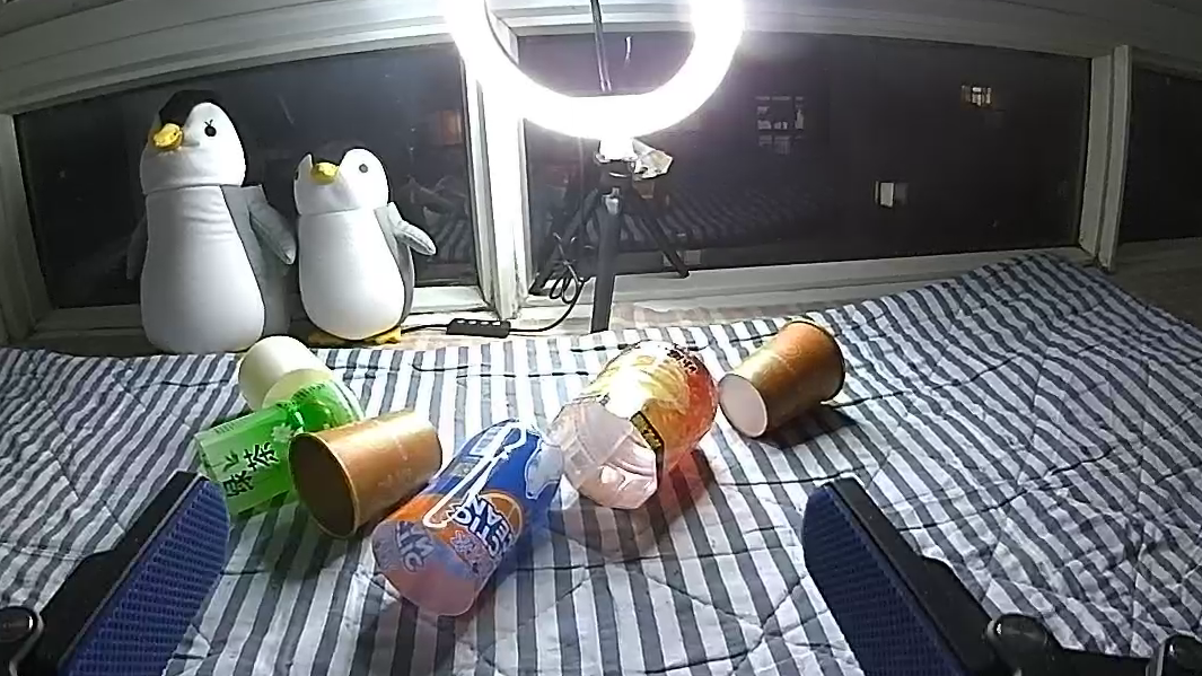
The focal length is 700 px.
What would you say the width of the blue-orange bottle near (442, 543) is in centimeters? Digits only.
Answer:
6.0
